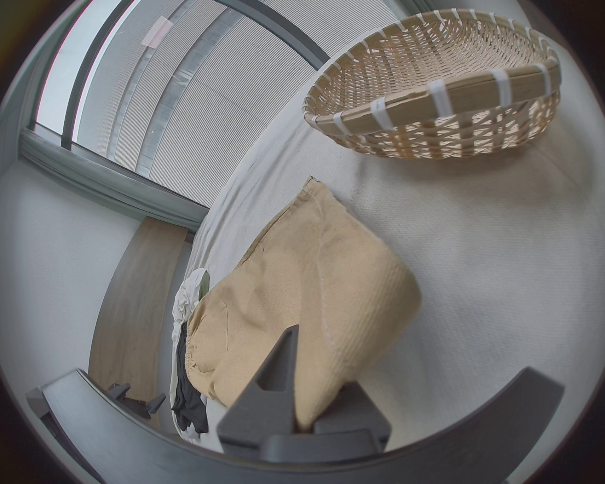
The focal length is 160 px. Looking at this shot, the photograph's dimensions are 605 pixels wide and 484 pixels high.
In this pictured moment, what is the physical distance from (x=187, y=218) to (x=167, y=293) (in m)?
0.619

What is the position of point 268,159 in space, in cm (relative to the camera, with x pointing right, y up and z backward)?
(-9.7, 23.8, -43.9)

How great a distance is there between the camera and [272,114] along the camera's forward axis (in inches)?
35.83

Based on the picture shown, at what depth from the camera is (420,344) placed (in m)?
0.078

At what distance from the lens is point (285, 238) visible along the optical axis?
8.23 inches

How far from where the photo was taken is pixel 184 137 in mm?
853

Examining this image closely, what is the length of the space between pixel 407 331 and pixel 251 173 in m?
0.584

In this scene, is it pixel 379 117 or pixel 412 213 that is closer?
pixel 379 117

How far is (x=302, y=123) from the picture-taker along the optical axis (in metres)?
0.364

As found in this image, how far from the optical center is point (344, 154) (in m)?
0.197

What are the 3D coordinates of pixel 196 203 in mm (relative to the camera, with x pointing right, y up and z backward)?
(-850, 315, -1157)

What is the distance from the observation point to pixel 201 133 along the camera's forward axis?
872 millimetres

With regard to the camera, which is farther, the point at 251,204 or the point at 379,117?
the point at 251,204

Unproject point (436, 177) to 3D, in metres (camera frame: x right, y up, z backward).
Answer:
(0.105, 0.050, -0.099)

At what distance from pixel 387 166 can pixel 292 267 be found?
0.143 m

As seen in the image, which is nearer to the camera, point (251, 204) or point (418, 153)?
point (418, 153)

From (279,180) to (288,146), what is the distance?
0.379 feet

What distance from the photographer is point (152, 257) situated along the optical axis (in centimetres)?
88.5

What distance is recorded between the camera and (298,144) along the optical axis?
12.83 inches

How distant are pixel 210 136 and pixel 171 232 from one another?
804mm

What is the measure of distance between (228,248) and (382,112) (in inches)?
17.26

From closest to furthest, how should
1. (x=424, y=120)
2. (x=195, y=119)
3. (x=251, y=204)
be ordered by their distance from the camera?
(x=424, y=120)
(x=251, y=204)
(x=195, y=119)

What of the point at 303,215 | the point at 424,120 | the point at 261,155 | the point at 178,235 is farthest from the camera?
the point at 178,235
